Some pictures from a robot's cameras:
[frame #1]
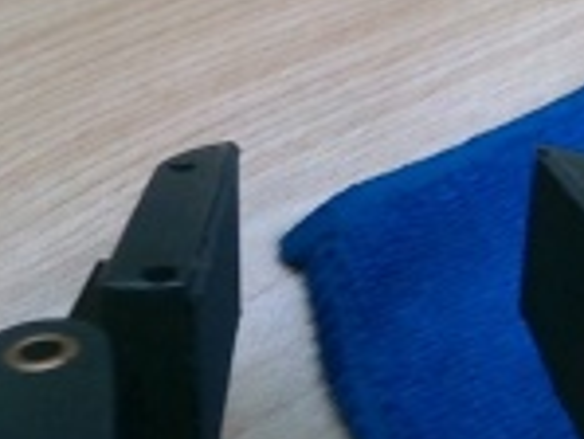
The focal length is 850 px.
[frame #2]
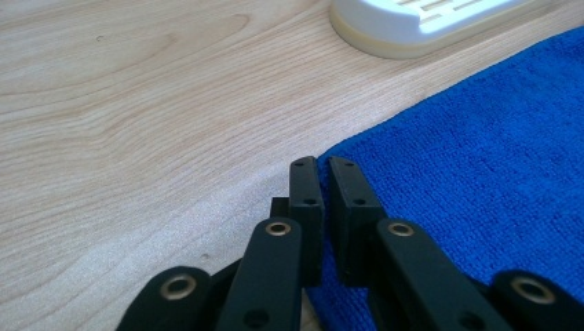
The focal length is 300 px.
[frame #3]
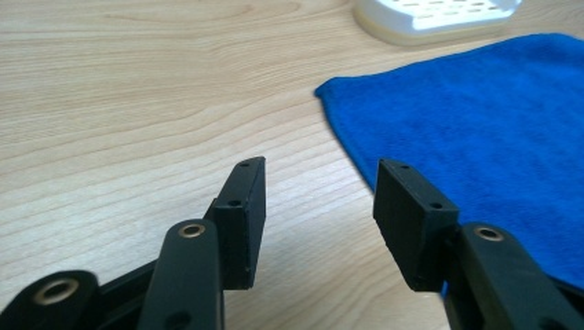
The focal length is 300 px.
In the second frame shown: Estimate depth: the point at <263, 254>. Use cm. The camera depth at the point at <263, 254> is 6.1cm.
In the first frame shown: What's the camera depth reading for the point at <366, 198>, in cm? The point at <366, 198> sits 13.3cm from the camera.
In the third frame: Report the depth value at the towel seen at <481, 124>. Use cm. Looking through the camera, the towel seen at <481, 124> is about 19.6cm away.
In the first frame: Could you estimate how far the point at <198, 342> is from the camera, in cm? The point at <198, 342> appears at a camera distance of 7.4cm.
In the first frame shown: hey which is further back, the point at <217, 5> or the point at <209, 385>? Comparing how far the point at <217, 5> and the point at <209, 385> are from the camera, the farther is the point at <217, 5>.
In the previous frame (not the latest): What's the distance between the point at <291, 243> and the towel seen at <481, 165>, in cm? The distance separating the point at <291, 243> and the towel seen at <481, 165> is roughly 7.9cm.
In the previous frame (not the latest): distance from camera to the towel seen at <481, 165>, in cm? The camera is separated from the towel seen at <481, 165> by 10.4cm.
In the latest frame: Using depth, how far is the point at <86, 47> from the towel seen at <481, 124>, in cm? The actual distance between the point at <86, 47> and the towel seen at <481, 124> is close to 25.0cm.
